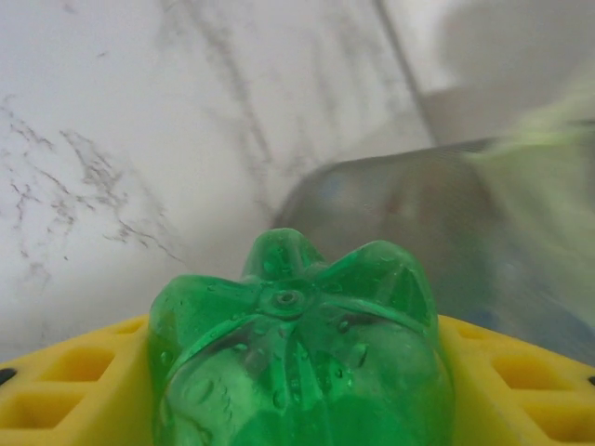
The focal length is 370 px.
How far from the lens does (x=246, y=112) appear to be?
0.28 meters

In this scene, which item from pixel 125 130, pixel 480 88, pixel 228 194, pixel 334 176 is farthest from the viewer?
pixel 480 88

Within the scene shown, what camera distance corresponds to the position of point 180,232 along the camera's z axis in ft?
0.80

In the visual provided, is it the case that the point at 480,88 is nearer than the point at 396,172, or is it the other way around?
the point at 396,172

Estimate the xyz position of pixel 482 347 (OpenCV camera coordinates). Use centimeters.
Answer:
(3.8, 2.6, 7.3)

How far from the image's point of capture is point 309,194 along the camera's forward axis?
0.970ft

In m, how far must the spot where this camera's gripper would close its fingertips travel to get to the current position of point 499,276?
0.12

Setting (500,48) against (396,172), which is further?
(500,48)

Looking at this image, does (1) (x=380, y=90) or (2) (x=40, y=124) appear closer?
(2) (x=40, y=124)

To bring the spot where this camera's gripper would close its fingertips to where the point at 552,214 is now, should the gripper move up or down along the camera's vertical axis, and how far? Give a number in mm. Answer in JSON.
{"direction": "up", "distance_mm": 33}

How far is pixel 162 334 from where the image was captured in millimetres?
77

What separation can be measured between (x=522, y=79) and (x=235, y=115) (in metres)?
0.35

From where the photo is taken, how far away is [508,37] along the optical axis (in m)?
0.39

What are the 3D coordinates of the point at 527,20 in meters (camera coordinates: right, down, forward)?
(0.239, -0.207, 0.372)

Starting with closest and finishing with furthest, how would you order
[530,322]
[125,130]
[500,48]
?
[530,322] < [125,130] < [500,48]

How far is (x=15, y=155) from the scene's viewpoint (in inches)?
7.07

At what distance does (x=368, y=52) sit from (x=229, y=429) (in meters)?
0.41

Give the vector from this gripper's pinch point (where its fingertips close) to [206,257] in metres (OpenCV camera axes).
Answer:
(-0.065, -0.004, 0.165)

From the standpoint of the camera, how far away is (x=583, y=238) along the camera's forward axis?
14.2cm

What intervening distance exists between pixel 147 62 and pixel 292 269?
20.1cm

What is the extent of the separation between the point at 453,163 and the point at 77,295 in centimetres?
23.0

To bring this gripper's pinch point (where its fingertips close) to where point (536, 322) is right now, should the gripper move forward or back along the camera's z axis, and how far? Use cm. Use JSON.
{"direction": "forward", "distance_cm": 6.0}

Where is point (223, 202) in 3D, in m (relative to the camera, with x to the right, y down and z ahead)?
(-0.054, -0.014, 0.268)

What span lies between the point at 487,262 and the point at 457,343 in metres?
0.12

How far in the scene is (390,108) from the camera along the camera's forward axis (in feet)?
1.41

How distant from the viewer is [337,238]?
0.826 ft

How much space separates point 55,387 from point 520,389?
3.17 inches
